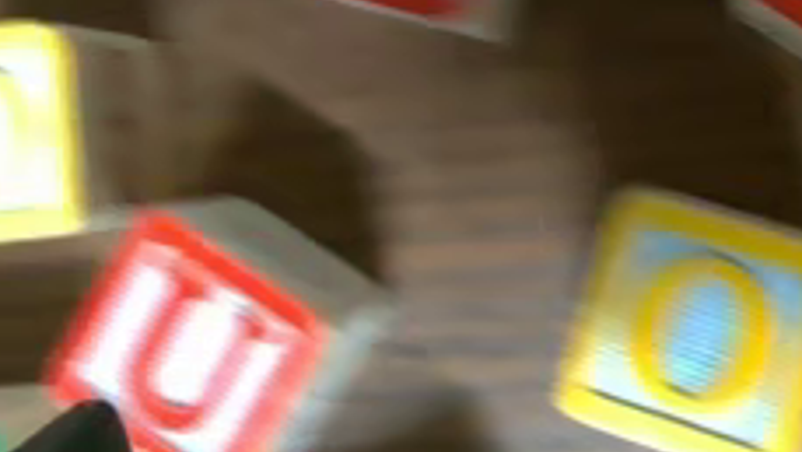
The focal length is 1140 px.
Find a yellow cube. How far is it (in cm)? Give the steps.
Position in the image: (705, 327)
Opposite edges: (669, 451), (743, 213)
Size in pixels = √((743 − 669)² + (451 − 213)²) = 249 px
Real size ≈ 3.1 cm
Depth = focal length × real size ÷ size in pixels = 1140 × 3.1 ÷ 249 = 14.2 cm
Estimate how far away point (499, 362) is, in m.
0.175
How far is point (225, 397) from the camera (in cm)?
15.0
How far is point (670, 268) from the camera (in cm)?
14.2
